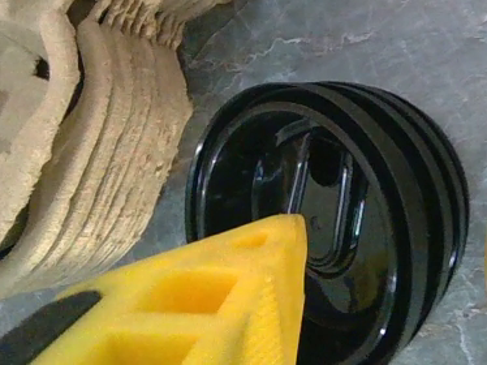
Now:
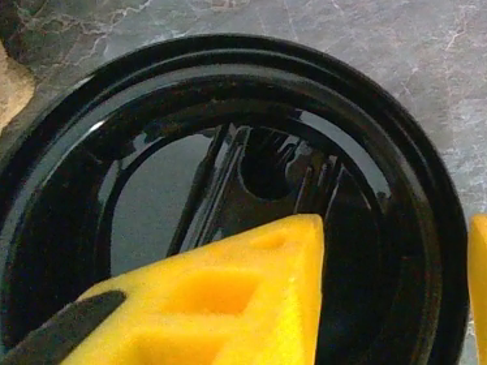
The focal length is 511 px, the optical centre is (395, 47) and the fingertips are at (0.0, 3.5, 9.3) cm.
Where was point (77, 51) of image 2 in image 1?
[222, 84]
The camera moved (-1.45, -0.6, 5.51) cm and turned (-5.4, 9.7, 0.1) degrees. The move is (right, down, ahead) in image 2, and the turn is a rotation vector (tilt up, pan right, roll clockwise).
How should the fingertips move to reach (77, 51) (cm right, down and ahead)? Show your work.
In image 1: (222, 84)
Lens distortion: too large to triangulate
Depth by eye ≈ 17.8 cm
Right of the camera = (x - centre x) × depth / focal length = (77 - 395) × 17.8 / 511 = -11.1 cm
Down from the camera = (y - centre y) × depth / focal length = (51 - 47) × 17.8 / 511 = 0.1 cm
From the fingertips = (right, down, depth) - fingertips = (-11.1, 0.1, 17.8) - (0.0, 3.5, 9.3) = (-11.1, -3.4, 8.5) cm
Between the fingers? no
